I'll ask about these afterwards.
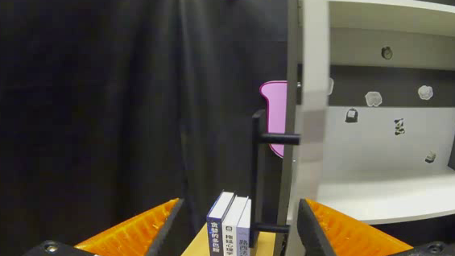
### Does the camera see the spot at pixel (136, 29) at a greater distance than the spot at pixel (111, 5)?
Yes

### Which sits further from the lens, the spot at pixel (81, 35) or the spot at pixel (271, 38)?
The spot at pixel (271, 38)

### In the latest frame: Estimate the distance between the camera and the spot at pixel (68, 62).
56.6 centimetres

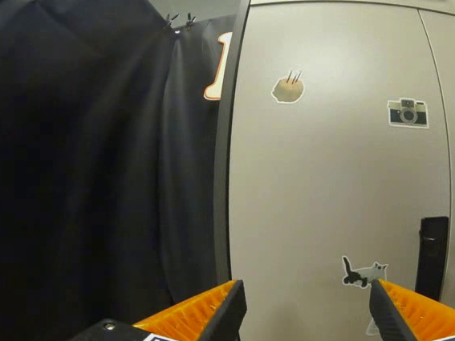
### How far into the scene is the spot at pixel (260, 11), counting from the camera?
30.5 centimetres

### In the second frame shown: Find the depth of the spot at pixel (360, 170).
23.9 centimetres

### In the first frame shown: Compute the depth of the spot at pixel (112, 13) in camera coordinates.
64.8 centimetres

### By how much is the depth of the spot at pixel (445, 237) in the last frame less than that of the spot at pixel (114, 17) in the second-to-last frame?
49.0 centimetres

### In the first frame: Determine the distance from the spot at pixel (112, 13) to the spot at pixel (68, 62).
22.3 centimetres

